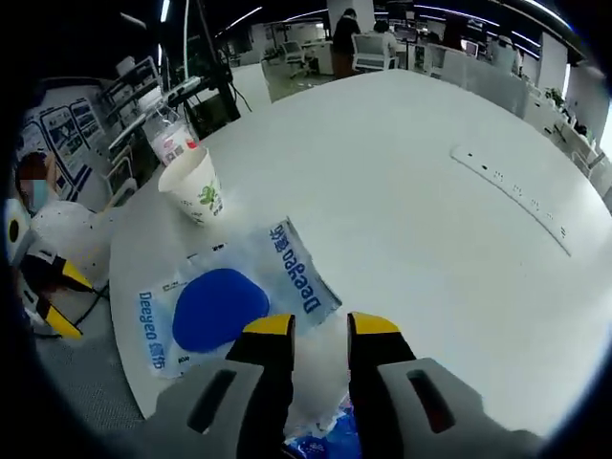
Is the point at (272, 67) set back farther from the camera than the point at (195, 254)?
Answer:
yes
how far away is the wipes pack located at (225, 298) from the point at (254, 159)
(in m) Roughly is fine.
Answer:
roughly 0.22 m
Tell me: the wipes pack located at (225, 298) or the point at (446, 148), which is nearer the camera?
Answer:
the wipes pack located at (225, 298)
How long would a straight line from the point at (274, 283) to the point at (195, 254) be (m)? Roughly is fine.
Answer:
roughly 0.10 m
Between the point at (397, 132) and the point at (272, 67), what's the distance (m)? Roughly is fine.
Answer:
roughly 4.94 m
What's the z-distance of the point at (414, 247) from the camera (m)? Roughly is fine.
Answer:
roughly 0.18 m
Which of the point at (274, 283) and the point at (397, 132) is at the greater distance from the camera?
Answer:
the point at (397, 132)
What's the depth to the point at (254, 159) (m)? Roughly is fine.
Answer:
roughly 0.30 m
